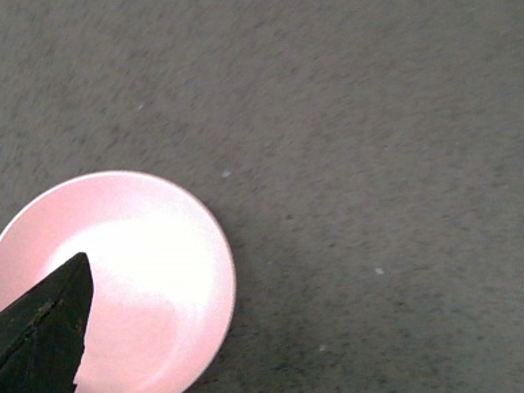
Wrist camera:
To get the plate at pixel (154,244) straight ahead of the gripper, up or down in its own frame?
It's down.

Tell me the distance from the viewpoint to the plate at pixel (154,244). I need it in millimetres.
Estimated at 307 mm.

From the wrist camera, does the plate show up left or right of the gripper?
Left for the plate.

